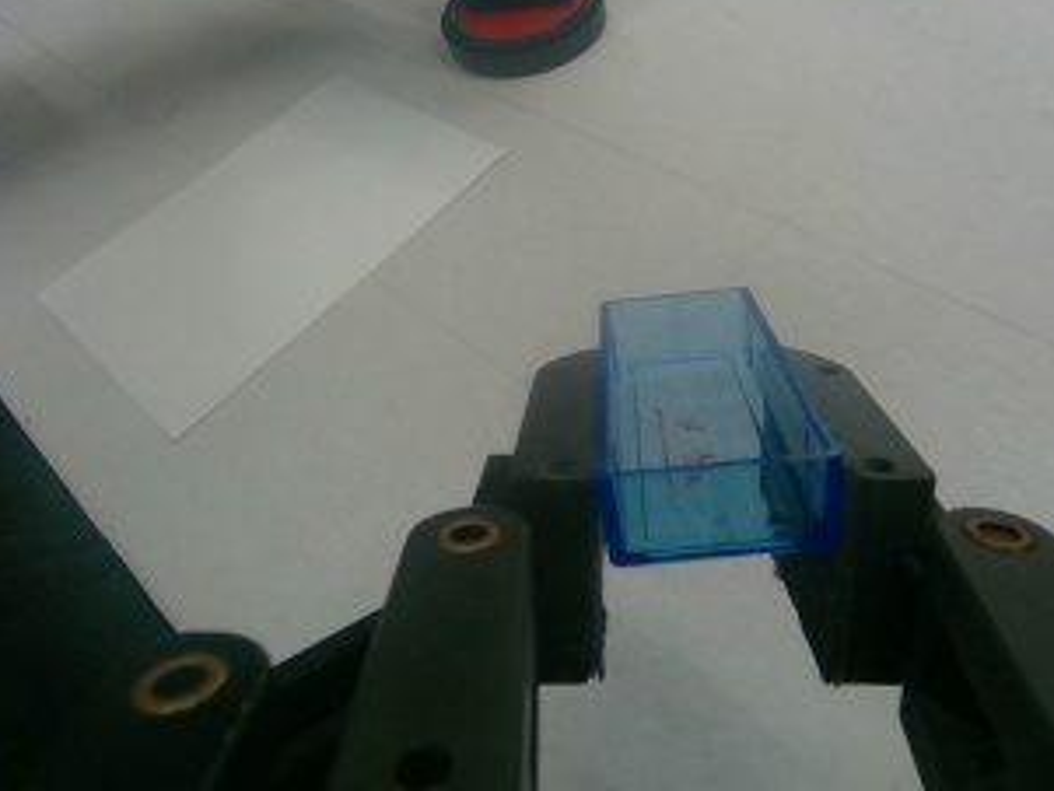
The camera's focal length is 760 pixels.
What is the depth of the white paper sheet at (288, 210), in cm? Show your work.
Physical size ≈ 14.4 cm
Opposite edges: (110, 365), (409, 106)
Apparent size = √((409 - 110)² + (365 - 106)²) = 396 px
Distance = focal length × physical size / apparent size = 760 × 14.4 / 396 = 27.6 cm
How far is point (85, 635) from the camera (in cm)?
19.8
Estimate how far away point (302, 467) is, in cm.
21.6
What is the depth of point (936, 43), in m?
0.276
